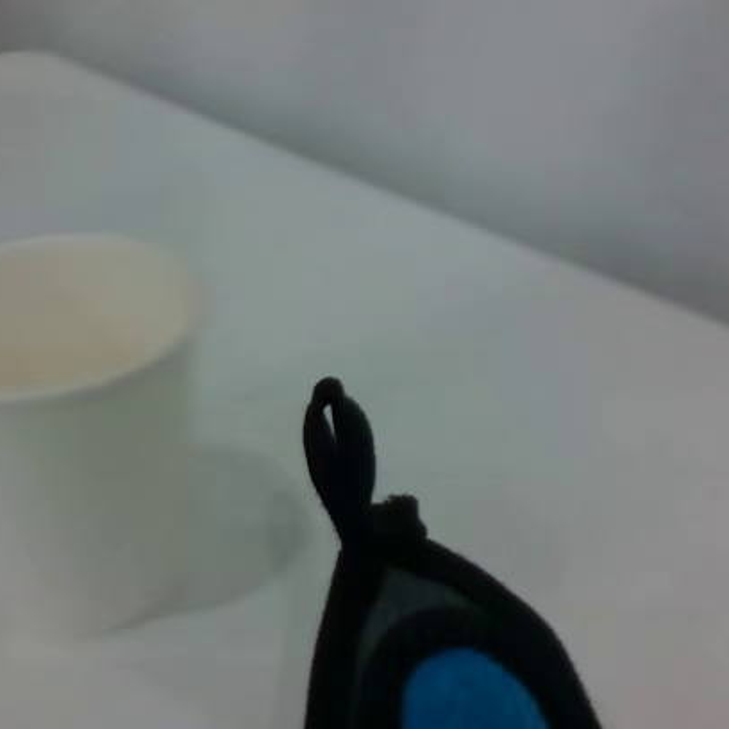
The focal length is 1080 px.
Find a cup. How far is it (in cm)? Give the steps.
Pixel: (43, 349)
Edge pixels: (10, 243), (156, 606)
Size in the image = sqrt((156 - 10)**2 + (606 - 243)**2) = 391 px
True size ~ 11.5 cm
Distance from the camera = focal length * true size / size in the image = 1080 * 11.5 / 391 = 31.8 cm
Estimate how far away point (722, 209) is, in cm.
43.9
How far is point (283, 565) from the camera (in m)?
0.336
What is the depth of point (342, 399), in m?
0.396
